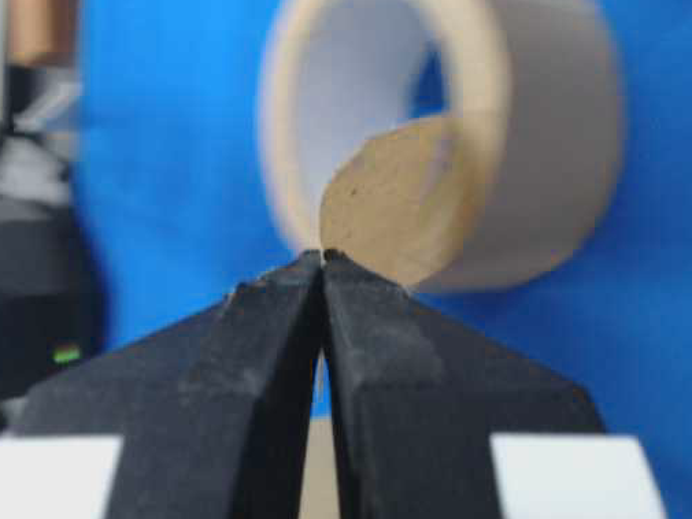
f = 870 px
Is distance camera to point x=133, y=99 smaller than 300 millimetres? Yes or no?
No
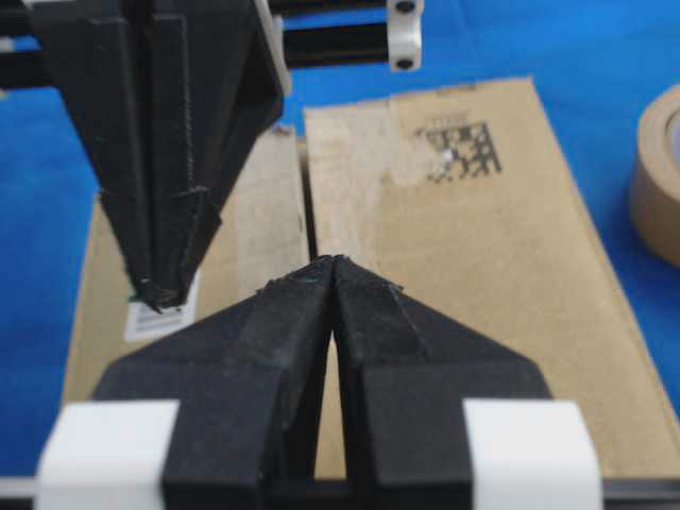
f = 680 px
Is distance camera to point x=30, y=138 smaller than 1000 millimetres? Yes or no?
Yes
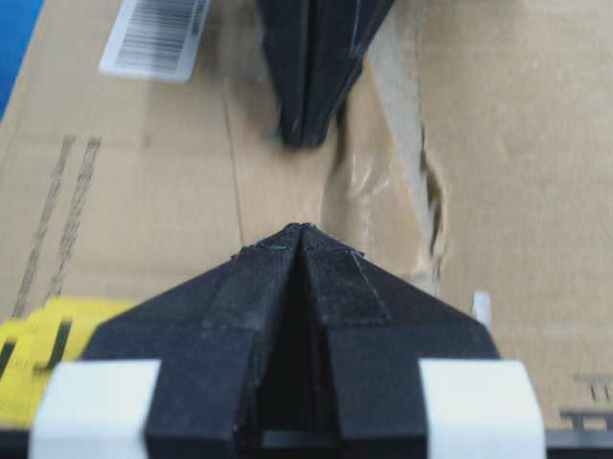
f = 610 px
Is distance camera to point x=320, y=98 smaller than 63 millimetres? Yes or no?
No
